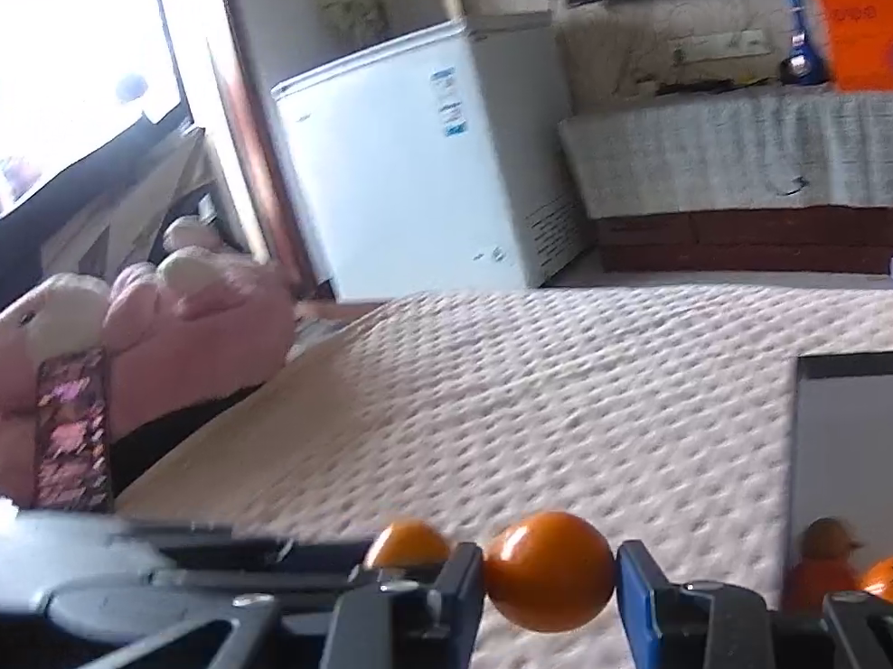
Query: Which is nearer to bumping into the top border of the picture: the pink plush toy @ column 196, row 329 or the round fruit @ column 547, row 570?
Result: The pink plush toy
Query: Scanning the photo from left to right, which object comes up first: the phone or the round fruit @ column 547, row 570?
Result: The phone
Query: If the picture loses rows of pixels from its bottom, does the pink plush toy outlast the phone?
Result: Yes
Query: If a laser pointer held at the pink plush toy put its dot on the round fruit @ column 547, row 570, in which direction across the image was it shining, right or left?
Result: Right
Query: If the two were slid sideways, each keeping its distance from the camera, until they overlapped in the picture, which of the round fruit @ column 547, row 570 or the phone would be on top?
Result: The round fruit
